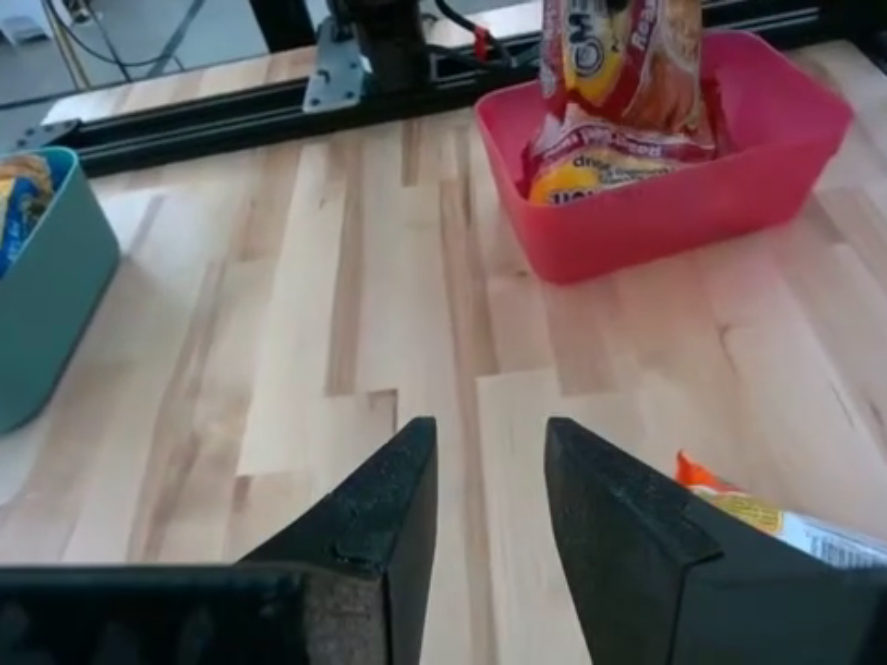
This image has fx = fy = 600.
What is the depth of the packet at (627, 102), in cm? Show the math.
Physical size ≈ 9.8 cm
Opposite edges: (546, 102), (704, 102)
Apparent size = 704 − 546 = 158 px
Distance from the camera = focal length × physical size ÷ apparent size = 600 × 9.8 ÷ 158 = 37.2 cm
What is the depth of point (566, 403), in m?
0.31
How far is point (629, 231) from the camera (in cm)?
32.9
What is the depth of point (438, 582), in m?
0.26
